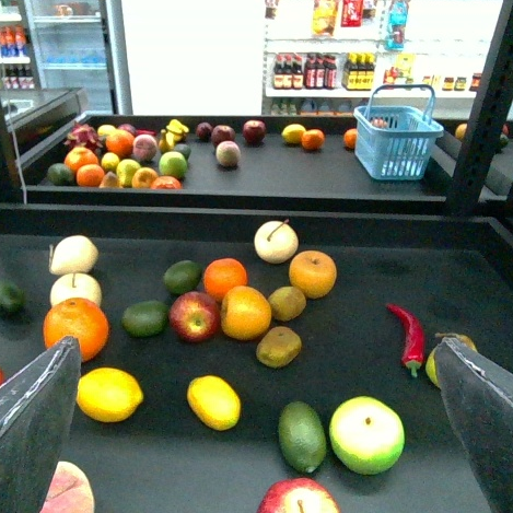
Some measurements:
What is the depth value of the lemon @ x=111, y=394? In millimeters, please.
The lemon @ x=111, y=394 sits 556 mm from the camera.
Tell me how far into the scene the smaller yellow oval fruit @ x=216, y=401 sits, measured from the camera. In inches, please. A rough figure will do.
The depth of the smaller yellow oval fruit @ x=216, y=401 is 22 in.
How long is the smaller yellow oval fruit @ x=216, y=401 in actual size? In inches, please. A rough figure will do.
The maximum extent of the smaller yellow oval fruit @ x=216, y=401 is roughly 3 in.
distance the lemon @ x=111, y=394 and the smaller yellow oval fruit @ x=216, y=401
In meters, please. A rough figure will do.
The 3D distance between the lemon @ x=111, y=394 and the smaller yellow oval fruit @ x=216, y=401 comes to 0.13 m.
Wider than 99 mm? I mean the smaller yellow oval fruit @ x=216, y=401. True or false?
False
